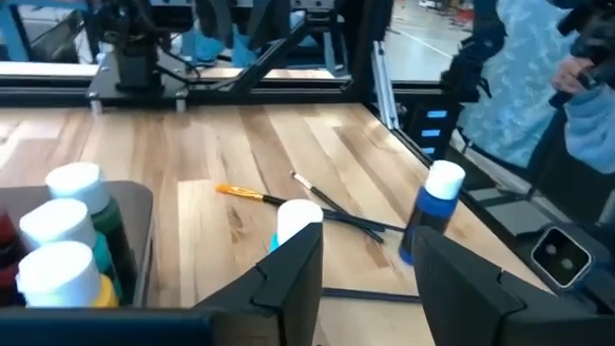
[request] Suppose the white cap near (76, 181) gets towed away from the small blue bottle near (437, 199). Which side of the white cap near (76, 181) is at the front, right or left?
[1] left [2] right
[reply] 1
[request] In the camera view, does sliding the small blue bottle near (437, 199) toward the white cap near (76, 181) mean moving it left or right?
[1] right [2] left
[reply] 2
